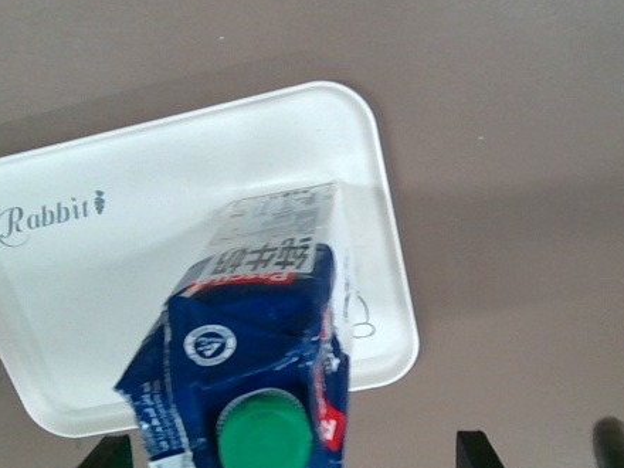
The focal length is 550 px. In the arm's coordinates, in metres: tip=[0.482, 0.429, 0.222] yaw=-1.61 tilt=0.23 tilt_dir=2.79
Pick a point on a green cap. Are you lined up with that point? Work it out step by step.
Green cap: pixel (263, 434)
Spot straight below the gripper: (305, 380)
Error right in the picture ≈ -0.013 m
Error up in the picture ≈ -0.013 m
Picture right, in the arm's axes = (cos(yaw), sin(yaw)) = (cos(-1.61), sin(-1.61)) = (-0.039, -0.999)
Picture up, in the arm's axes = (-sin(yaw), cos(yaw)) = (0.999, -0.039)
Move = error right × picture right + error up × picture up = -0.013 × (-0.039, -0.999) + (-0.013) × (0.999, -0.039) = (-0.012, 0.013) m
Target = tip + move = (0.482, 0.429) + (-0.012, 0.013) = (0.470, 0.442) m
Distance to move = √((-0.012)² + 0.013²) = 0.018 m
Lined up (within 0.02 m)? 0.018 < 0.02, so yes
